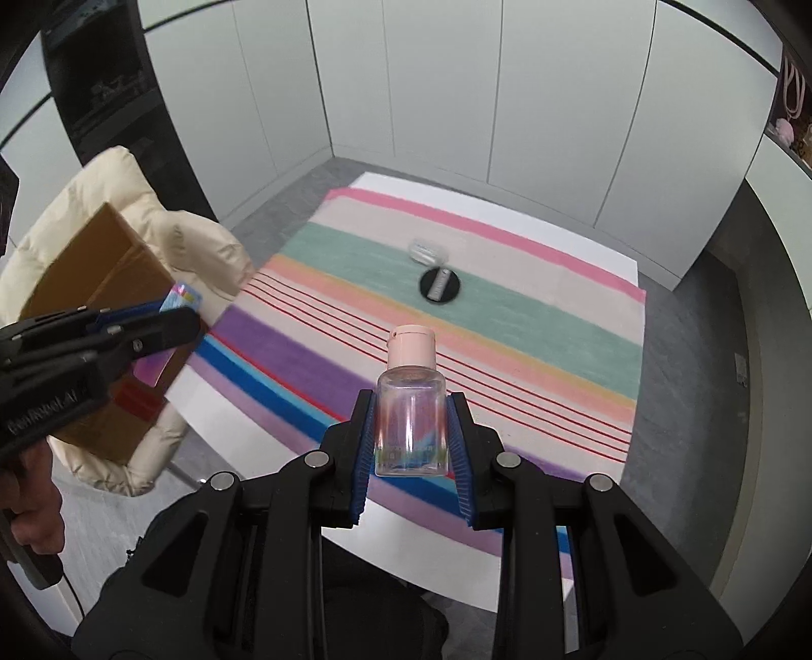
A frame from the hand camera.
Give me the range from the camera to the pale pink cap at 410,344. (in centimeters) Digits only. 12.2
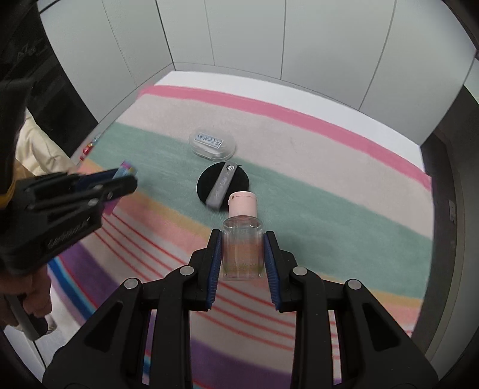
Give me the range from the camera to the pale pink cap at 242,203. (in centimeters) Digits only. 12.1
